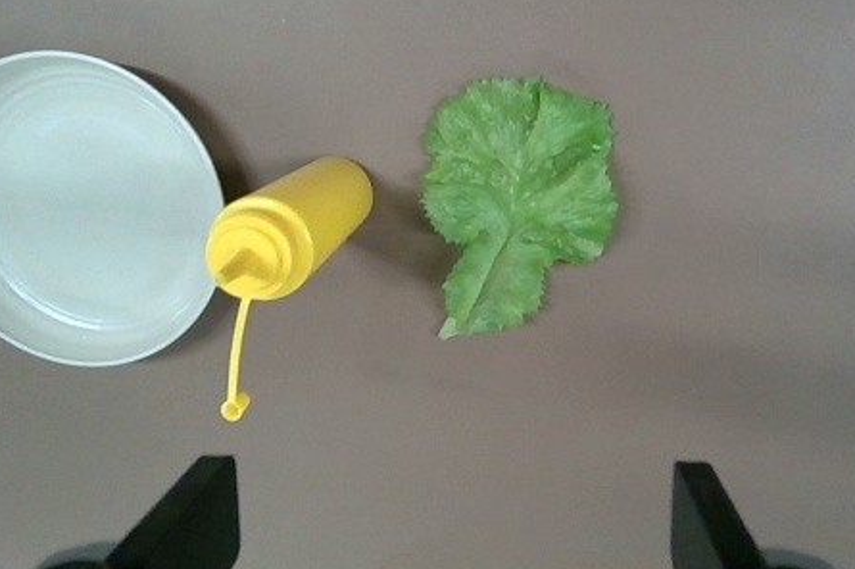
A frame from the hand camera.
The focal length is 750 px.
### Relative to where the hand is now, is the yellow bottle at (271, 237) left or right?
Left, no doubt.

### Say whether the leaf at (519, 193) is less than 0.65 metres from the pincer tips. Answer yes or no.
yes

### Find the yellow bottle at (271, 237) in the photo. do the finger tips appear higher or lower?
In the photo, the finger tips appear lower than the yellow bottle at (271, 237).

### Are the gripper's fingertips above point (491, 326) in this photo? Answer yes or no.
No.

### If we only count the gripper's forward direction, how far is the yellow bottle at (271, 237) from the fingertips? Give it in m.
Something like 0.159 metres.

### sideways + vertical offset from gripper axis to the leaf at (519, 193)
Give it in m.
Go 0.019 metres right and 0.036 metres up.

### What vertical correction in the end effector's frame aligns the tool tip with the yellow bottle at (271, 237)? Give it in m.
The gripper should go 0.029 metres up.

